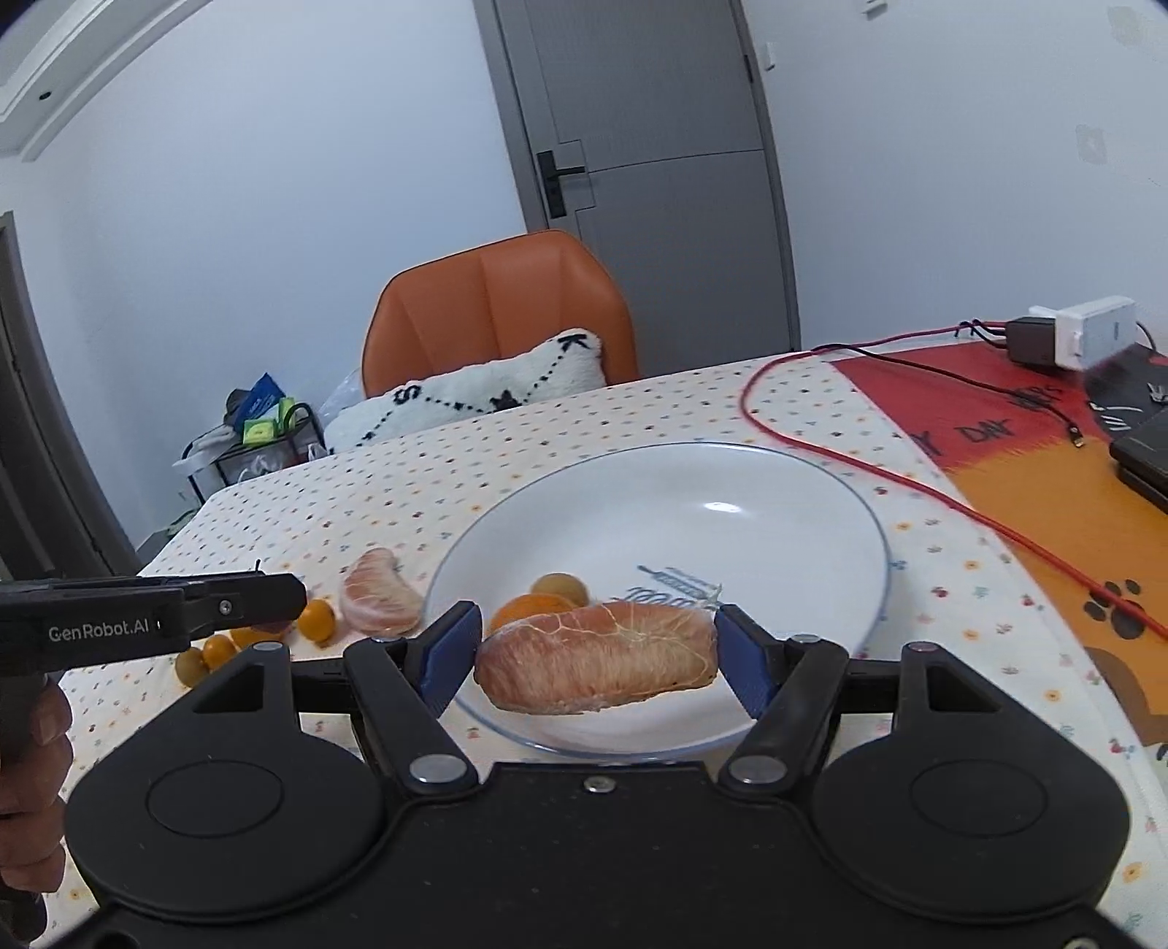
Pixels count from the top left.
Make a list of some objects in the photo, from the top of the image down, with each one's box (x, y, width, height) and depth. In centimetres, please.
1. gray door: [496, 0, 295, 375], 157.5 cm
2. orange leather chair: [361, 230, 278, 167], 94.9 cm
3. white black pillow: [325, 328, 281, 122], 87.2 cm
4. black metal rack: [182, 402, 146, 102], 181.5 cm
5. white plate: [425, 442, 463, 318], 26.8 cm
6. orange fruit: [487, 593, 88, 42], 21.4 cm
7. orange fruit: [297, 599, 39, 46], 28.1 cm
8. black electronic device: [56, 603, 1079, 346], 4.5 cm
9. orange fruit: [229, 627, 54, 23], 27.4 cm
10. orange fruit: [201, 634, 37, 37], 26.9 cm
11. orange fruit: [174, 647, 36, 41], 25.7 cm

